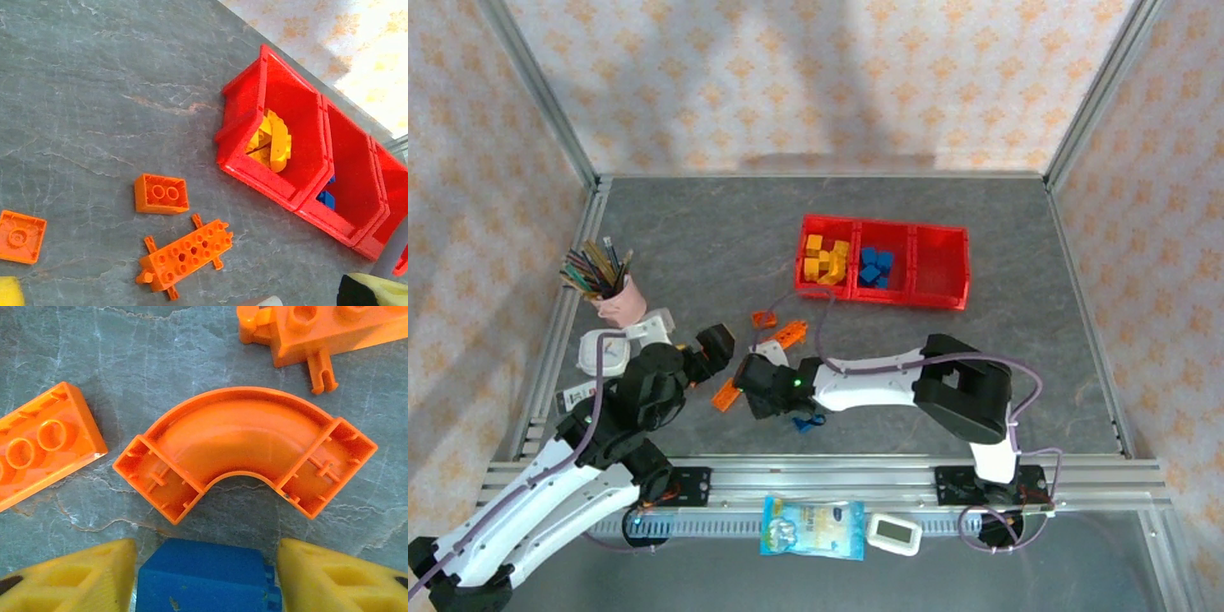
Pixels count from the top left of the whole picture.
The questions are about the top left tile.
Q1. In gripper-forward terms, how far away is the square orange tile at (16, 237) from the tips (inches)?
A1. 4.6 in

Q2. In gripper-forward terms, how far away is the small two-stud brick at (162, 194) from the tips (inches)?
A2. 7.6 in

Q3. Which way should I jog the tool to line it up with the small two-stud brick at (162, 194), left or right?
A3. left

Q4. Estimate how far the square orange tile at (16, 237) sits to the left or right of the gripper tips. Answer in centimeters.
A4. left 11.6 cm

